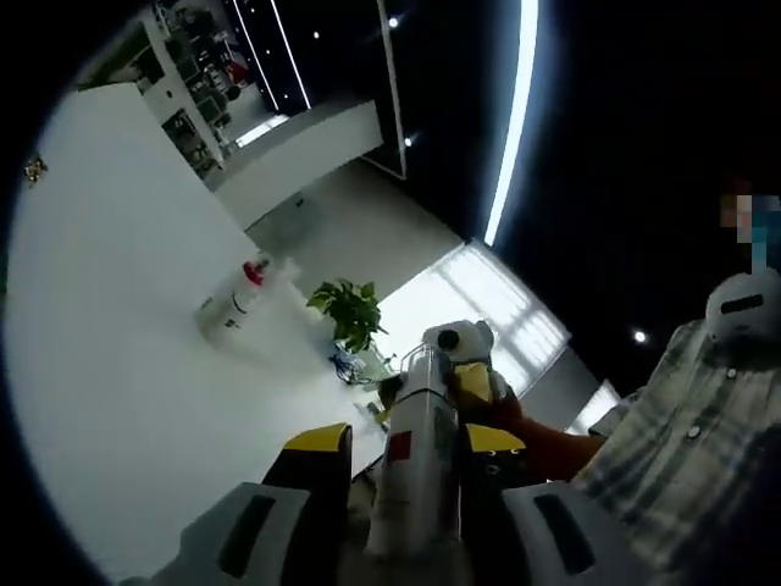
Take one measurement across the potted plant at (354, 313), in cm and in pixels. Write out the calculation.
Real size: about 32.3 cm
Edges: (332, 283), (372, 336)
Size in the image = sqrt((372 - 332)^2 + (336 - 283)^2) = 66 px
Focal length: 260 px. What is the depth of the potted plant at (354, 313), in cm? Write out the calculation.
Depth = focal length * real size / size in the image = 260 * 32.3 / 66 = 127.2 cm
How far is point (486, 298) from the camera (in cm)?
279.9
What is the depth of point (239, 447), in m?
0.231
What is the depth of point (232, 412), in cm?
26.8
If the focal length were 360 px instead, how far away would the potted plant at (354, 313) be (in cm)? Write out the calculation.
Depth = focal length * real size / size in the image = 360 * 32.3 / 66 = 176.2 cm
